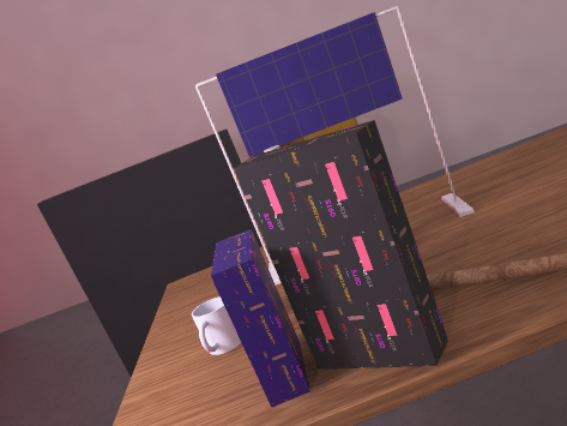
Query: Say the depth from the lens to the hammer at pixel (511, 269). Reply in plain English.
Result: Measured from the camera, the hammer at pixel (511, 269) is 861 mm away.
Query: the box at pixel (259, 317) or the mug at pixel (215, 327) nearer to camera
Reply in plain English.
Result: Of the box at pixel (259, 317) and the mug at pixel (215, 327), the camera is closer to the box.
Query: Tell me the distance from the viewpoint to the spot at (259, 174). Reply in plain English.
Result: The spot at (259, 174) sits 752 mm from the camera.
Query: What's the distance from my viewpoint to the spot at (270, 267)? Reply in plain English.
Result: Seen from the camera, the spot at (270, 267) lies at a depth of 1351 mm.
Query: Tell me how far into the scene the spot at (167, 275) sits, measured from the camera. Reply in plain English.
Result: From where the picture was taken, the spot at (167, 275) is about 2596 mm away.
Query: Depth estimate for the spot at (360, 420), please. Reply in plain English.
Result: The distance between the lens and the spot at (360, 420) is 730 mm.
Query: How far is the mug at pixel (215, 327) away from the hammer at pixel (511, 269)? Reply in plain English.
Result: The Euclidean distance from the mug at pixel (215, 327) to the hammer at pixel (511, 269) measures 514 mm.
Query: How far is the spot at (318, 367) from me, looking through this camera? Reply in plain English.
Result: In camera coordinates, the spot at (318, 367) has a depth of 842 mm.
